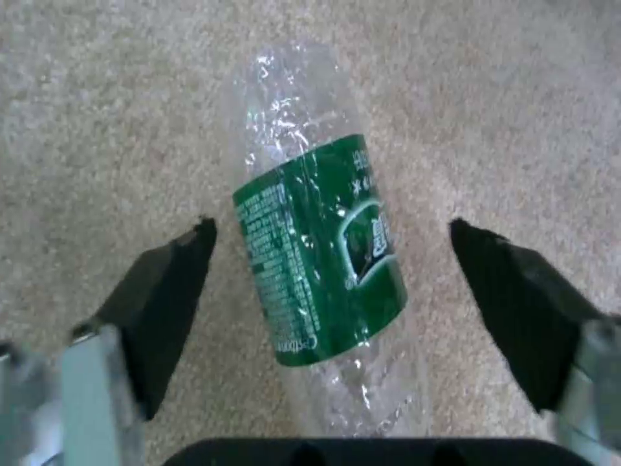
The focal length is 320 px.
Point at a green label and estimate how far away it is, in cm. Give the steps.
Pixel: (311, 217)
Opposite edges: (252, 271), (388, 233)
Apparent size = √((388 − 252)² + (271 − 233)²) = 141 px
Actual size ≈ 5.2 cm
Depth = focal length × actual size ÷ apparent size = 320 × 5.2 ÷ 141 = 11.8 cm
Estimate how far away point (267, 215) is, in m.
0.111
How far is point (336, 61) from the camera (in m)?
0.187
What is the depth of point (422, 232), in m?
0.187
